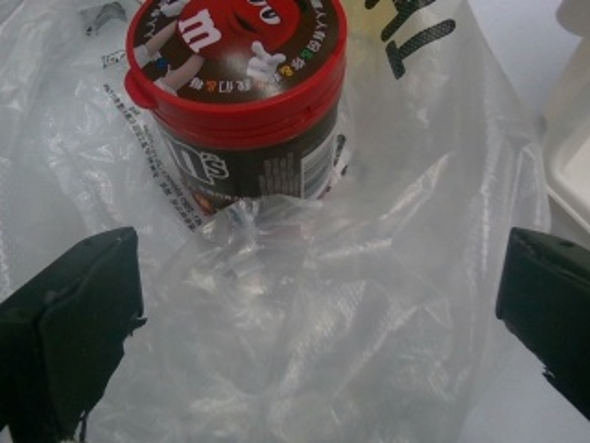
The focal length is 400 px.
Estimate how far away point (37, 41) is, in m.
0.184
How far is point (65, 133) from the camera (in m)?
0.181
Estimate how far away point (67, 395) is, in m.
0.063
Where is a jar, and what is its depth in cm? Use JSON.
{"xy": [238, 102], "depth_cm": 10.3}
